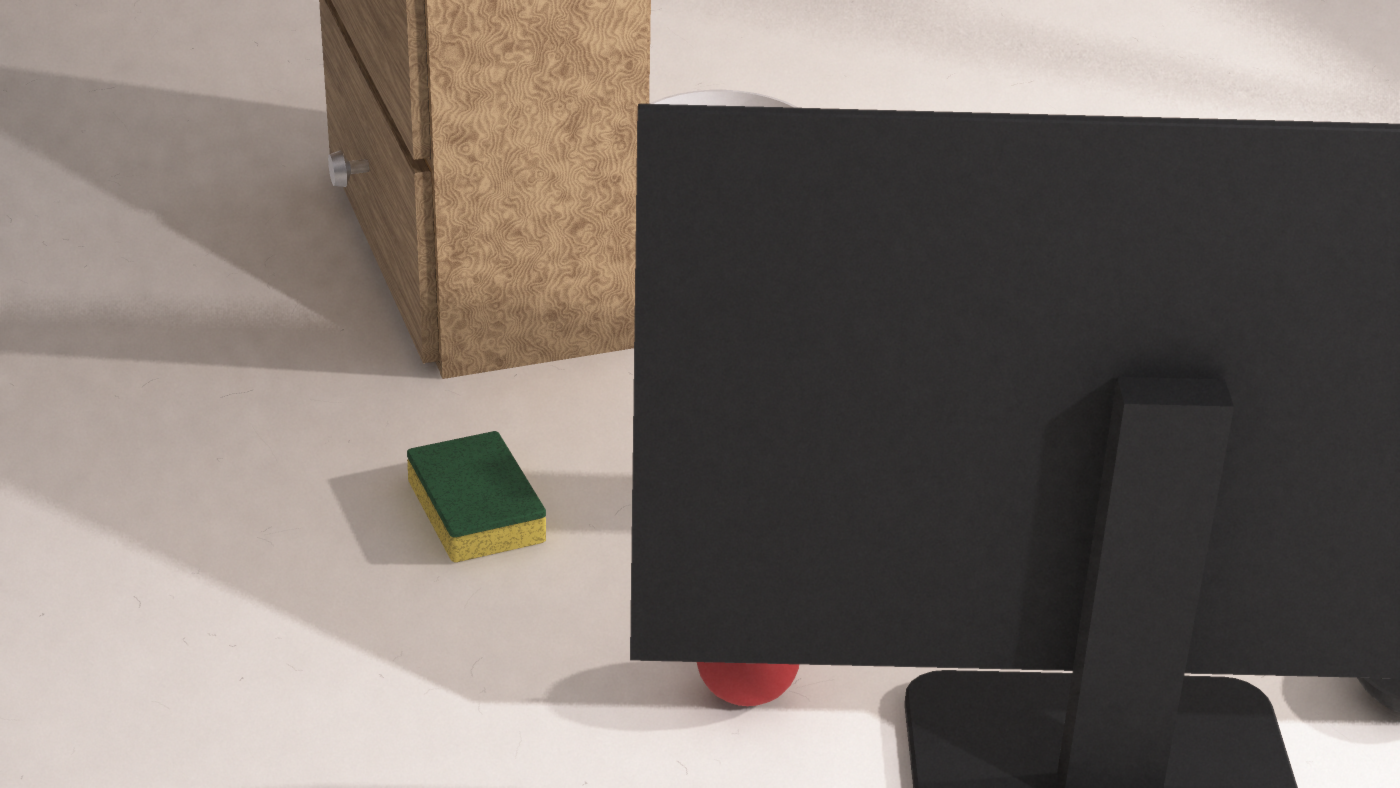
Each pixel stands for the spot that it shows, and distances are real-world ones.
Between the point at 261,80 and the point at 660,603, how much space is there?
97.8 centimetres

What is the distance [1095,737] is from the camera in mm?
1268

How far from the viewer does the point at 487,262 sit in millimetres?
1621

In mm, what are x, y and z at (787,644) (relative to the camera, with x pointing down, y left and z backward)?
(138, -48, -1266)

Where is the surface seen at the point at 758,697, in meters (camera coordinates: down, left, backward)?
(0.178, -0.034, -1.347)

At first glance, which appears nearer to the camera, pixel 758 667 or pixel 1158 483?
pixel 1158 483

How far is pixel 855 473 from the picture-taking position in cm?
120.3

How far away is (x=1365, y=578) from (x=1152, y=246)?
0.247 metres

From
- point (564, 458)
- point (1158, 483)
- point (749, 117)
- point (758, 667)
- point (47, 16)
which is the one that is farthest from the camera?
point (47, 16)

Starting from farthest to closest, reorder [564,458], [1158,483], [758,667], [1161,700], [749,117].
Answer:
[564,458], [758,667], [1161,700], [1158,483], [749,117]

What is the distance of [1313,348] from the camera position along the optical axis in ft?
3.804

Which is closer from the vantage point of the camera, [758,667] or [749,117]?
[749,117]

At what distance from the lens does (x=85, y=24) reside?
2153mm

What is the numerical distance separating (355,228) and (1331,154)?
94.2cm

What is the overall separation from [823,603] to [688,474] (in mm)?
113

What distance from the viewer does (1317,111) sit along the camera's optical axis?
2069 mm

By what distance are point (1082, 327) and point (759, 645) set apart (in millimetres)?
261

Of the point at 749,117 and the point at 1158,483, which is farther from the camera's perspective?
the point at 1158,483

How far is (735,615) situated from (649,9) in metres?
0.493

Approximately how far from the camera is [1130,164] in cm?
110.3

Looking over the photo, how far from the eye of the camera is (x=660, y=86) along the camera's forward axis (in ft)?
6.810

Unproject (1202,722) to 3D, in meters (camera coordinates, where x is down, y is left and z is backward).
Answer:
(0.194, -0.296, -1.355)

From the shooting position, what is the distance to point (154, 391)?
64.47 inches
